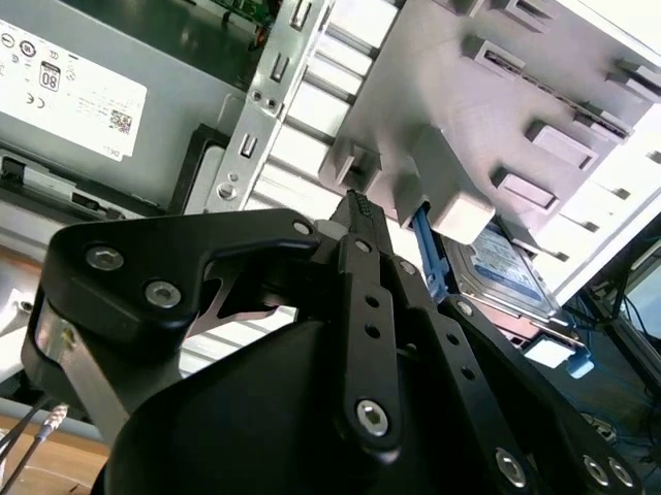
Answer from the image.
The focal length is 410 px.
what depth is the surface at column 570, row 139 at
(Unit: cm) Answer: Around 33.0 cm.
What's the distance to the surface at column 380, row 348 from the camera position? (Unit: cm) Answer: Looks like 8.3 cm.
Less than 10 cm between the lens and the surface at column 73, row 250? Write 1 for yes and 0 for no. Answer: 1
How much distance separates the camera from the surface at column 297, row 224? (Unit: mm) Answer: Around 120 mm.
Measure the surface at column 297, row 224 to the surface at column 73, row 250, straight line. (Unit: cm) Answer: That's roughly 5.9 cm.
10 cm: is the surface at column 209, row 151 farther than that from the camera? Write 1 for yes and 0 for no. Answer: 1
